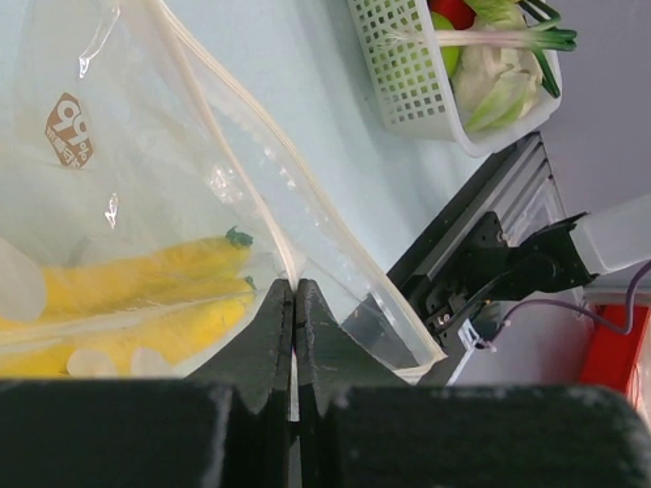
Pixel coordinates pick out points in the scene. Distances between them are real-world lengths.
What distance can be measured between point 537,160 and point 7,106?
721 millimetres

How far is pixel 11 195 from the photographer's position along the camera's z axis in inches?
10.63

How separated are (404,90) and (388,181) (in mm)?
99

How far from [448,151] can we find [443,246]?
11.8 centimetres

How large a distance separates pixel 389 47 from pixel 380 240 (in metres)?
0.18

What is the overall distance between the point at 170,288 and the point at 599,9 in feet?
2.19

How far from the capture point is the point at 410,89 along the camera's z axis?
0.46m

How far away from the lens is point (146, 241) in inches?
10.63

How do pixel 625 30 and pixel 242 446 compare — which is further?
pixel 625 30

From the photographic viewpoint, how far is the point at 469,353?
2.045 feet

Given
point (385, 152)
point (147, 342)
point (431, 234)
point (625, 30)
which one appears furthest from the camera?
point (625, 30)

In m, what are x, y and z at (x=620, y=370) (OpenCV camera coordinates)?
(0.446, 0.192, 0.797)

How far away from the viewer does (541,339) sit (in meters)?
0.76

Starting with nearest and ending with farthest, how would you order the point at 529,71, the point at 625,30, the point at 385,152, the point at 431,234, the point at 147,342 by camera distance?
the point at 147,342 → the point at 529,71 → the point at 385,152 → the point at 431,234 → the point at 625,30

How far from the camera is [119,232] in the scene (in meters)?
0.27

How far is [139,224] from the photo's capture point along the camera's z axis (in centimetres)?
27.0

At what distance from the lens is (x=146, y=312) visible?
266 millimetres

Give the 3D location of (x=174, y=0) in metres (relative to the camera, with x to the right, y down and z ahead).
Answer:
(-0.111, -0.179, 0.364)

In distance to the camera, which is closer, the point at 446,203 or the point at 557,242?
the point at 557,242

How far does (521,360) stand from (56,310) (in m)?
0.63

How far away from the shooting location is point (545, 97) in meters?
0.55

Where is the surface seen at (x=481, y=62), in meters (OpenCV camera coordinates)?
(0.142, -0.166, 0.467)

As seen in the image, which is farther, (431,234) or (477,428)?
(431,234)
